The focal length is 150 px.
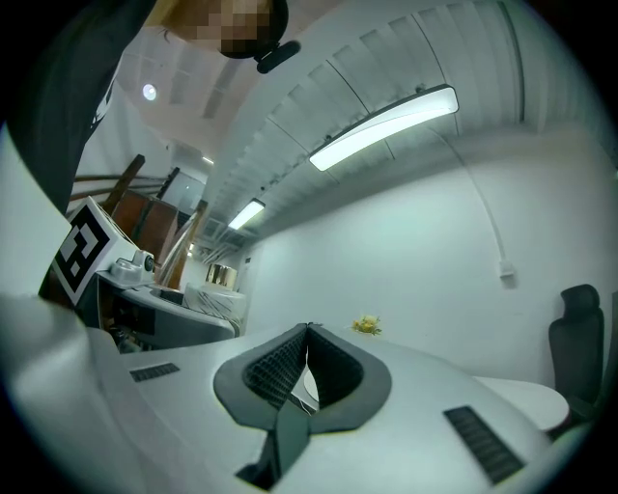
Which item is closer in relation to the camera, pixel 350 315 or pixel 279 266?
pixel 350 315

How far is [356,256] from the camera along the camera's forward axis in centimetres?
120.2

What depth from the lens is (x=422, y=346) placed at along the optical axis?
625 millimetres

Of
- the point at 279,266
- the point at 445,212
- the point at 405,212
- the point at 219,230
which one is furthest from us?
the point at 219,230

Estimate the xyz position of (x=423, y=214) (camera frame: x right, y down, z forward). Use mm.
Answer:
(841, -246, 923)

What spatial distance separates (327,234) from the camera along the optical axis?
1.51 metres

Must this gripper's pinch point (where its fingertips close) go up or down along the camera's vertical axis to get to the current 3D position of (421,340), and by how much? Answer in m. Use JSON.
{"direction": "down", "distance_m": 0.490}

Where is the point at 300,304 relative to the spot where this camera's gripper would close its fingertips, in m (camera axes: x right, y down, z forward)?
(-0.098, 0.520, 1.298)

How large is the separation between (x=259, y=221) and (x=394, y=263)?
7.682 ft

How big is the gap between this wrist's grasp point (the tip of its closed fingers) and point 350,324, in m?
1.08

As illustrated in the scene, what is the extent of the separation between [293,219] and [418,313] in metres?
1.81

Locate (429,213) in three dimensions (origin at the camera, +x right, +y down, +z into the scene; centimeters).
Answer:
(87.3, -25.0, 89.3)

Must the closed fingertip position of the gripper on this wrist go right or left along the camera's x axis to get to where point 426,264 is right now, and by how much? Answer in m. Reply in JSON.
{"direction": "right", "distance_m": 0.753}

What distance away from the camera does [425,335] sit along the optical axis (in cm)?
64.3

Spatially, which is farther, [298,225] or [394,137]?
[298,225]

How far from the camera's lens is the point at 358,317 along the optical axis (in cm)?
98.5

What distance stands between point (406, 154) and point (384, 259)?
1129 mm

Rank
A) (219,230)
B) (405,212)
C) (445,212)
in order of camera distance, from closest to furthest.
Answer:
1. (445,212)
2. (405,212)
3. (219,230)

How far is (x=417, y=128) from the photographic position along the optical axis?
2.995 ft

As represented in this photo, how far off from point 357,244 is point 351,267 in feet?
0.70

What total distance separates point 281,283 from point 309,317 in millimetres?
611

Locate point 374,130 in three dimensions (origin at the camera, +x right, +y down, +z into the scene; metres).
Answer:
(0.439, -0.817, 0.811)

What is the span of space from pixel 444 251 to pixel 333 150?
1071 millimetres

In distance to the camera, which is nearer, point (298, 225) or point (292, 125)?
point (292, 125)

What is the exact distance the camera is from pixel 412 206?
1003 millimetres

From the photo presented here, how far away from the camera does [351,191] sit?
59.61 inches

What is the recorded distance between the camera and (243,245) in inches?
117.14
